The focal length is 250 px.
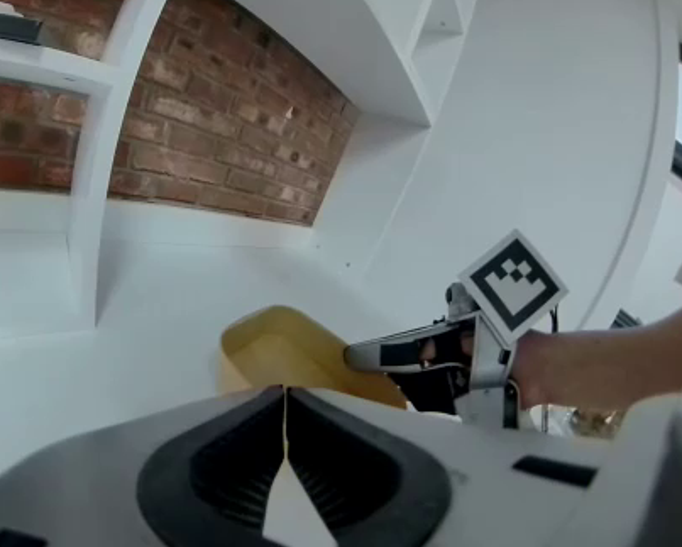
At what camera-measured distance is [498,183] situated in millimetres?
629

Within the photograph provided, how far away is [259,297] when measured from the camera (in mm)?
455

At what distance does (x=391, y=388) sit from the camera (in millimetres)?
251

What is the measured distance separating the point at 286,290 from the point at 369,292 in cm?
32.1

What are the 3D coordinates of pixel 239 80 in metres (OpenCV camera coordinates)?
(-0.219, -0.457, 0.476)

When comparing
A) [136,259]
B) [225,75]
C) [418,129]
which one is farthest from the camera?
[418,129]

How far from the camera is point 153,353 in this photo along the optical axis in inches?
9.00

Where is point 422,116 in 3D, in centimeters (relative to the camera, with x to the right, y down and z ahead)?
(23.7, -42.2, 63.7)

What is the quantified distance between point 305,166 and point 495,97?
0.619 m

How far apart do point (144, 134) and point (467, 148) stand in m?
0.794

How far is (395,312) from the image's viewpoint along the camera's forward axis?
740 mm

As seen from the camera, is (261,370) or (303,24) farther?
(303,24)

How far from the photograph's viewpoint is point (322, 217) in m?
0.873

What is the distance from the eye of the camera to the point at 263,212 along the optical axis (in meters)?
0.776

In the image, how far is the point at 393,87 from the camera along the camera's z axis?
0.534 metres

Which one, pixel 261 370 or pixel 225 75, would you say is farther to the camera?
pixel 225 75

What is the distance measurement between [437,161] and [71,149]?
86.3cm

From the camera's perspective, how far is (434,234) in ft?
2.353

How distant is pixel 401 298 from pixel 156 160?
28.84 inches

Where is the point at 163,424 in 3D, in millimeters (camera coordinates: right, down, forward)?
(-49, 45, 57)

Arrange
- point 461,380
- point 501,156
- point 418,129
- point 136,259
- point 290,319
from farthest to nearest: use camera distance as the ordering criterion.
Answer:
1. point 418,129
2. point 501,156
3. point 136,259
4. point 290,319
5. point 461,380

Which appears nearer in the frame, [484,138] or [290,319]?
[290,319]

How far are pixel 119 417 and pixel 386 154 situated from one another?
846mm
